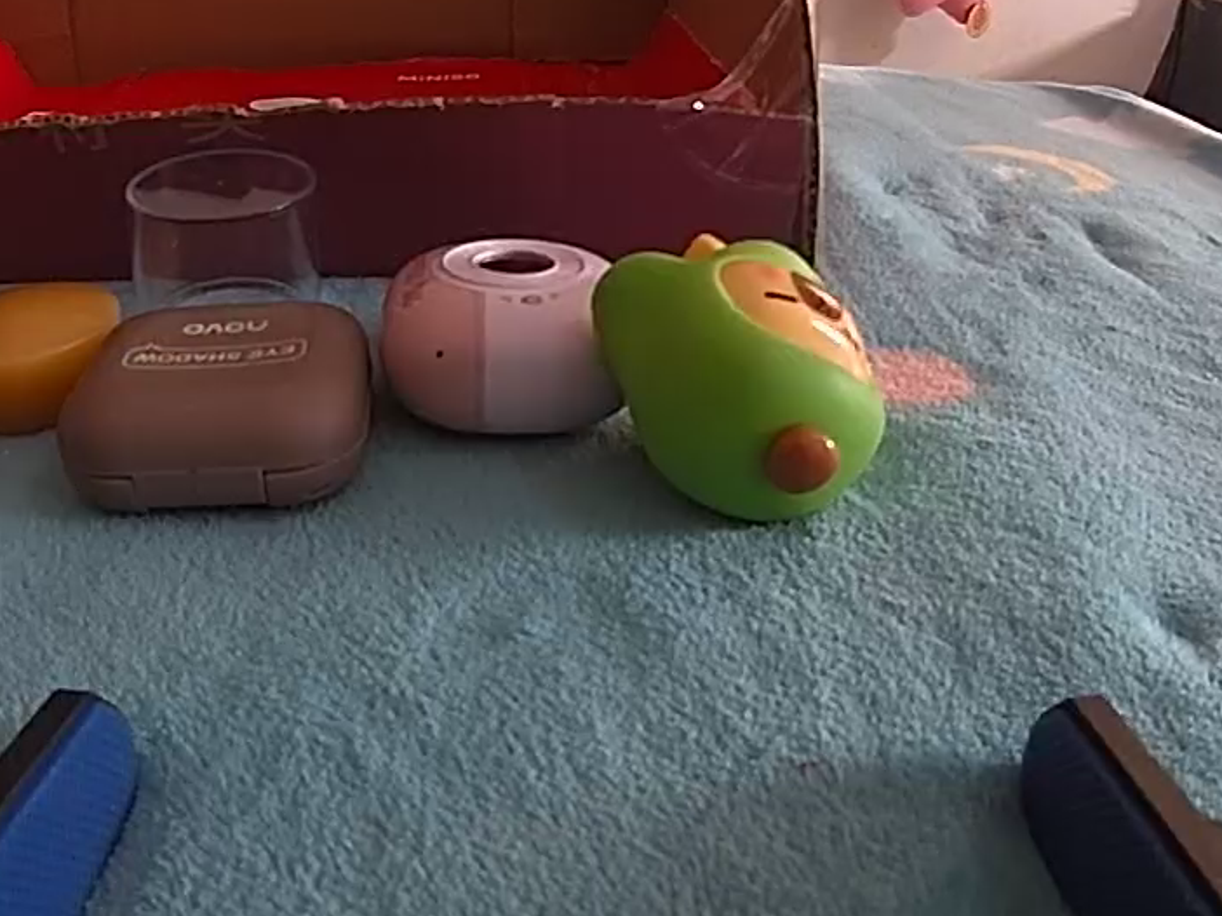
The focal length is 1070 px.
The green toy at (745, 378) is the target. Which way does the pink round case at (484, 323) have to move in the image to reach it, right or left?
=> Right.
In camera-relative terms, what left/right, up/down and forward/back movement carries the brown case at (242, 401) to the position of the pink round case at (484, 323)?
=> Right by 34mm; up by 12mm; forward by 16mm.
Does the green toy measure narrower than 80mm?
=> Yes.
